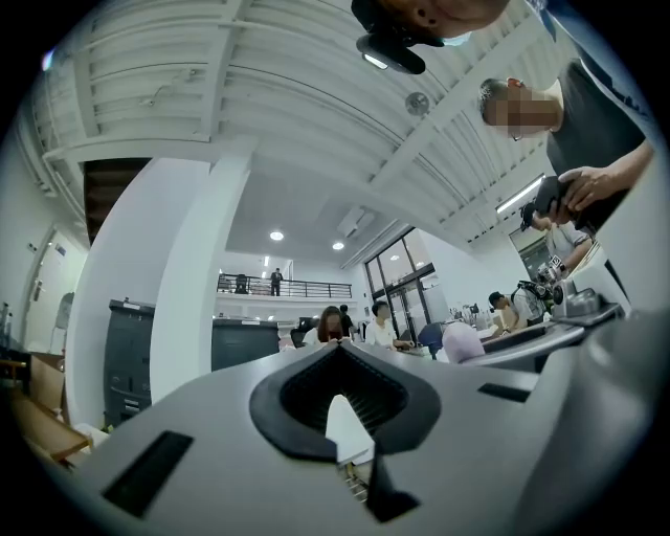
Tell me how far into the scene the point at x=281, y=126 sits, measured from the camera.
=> 1.14 meters
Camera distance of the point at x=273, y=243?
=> 6.31 meters
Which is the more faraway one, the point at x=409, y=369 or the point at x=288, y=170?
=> the point at x=288, y=170
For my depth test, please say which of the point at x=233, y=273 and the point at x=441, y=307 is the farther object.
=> the point at x=233, y=273
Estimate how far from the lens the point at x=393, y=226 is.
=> 5.40 meters
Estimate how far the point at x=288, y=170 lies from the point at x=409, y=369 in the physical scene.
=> 1.68 meters
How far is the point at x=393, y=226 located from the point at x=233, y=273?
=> 6.33 meters
